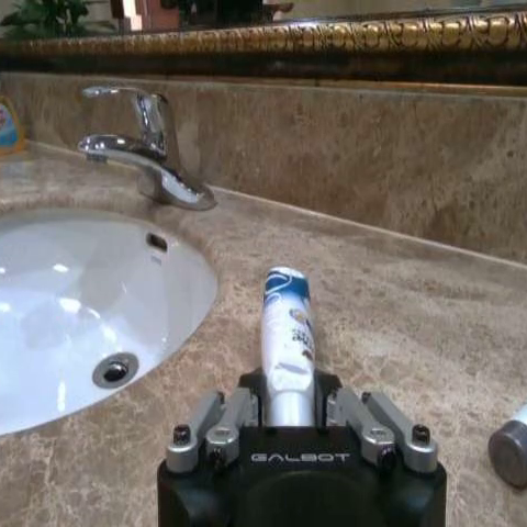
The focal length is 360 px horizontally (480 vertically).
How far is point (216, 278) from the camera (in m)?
0.368
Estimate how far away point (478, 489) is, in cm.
18.6
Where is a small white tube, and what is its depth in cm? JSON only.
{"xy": [286, 339], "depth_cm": 22.0}
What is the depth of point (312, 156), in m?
0.466
